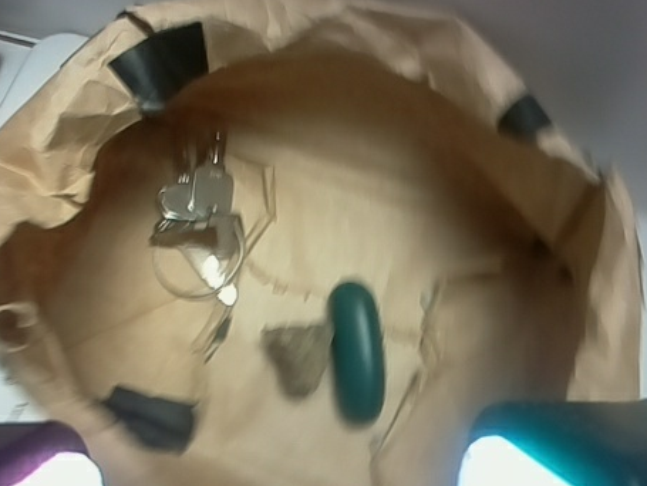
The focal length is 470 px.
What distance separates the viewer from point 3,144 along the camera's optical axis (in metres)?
0.146

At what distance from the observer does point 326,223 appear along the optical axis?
0.256m

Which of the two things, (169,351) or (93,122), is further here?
(169,351)

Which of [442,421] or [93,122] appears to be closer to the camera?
[93,122]

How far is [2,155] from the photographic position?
144 millimetres

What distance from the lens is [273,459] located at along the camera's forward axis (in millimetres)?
216

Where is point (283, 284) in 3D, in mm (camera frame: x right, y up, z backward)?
(-20, -21, -243)

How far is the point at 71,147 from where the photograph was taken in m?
0.153

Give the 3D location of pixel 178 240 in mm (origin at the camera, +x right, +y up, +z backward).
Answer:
(-75, 2, -239)

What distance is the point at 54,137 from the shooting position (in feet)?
0.484

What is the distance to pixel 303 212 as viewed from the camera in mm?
255

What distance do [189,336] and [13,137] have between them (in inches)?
4.83

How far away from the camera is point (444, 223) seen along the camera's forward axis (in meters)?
0.262

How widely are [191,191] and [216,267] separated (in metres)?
0.043

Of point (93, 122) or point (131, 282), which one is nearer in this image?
point (93, 122)

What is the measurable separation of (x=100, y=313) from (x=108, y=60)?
125 millimetres

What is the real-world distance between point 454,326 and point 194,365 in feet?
0.443

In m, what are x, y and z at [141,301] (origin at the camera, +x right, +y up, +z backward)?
(-0.092, -0.029, -0.229)

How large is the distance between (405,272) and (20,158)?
0.186 meters

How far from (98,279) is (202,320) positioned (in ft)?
0.187

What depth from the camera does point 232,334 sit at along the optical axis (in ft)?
0.760
